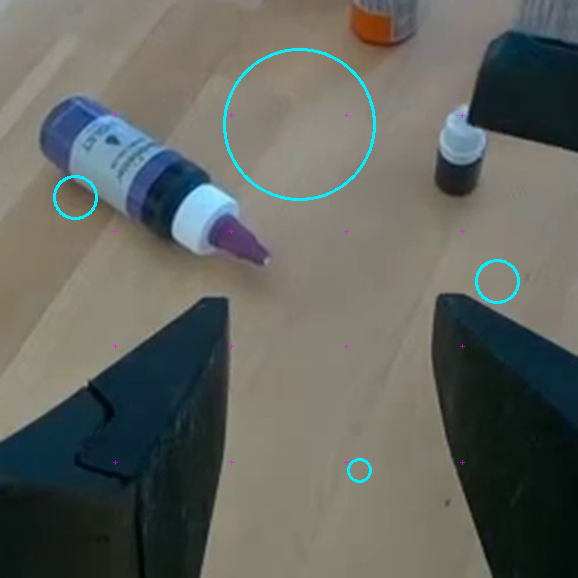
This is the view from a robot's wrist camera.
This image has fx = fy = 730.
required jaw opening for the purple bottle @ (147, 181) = 34 mm
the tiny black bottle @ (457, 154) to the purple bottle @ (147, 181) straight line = 127 mm
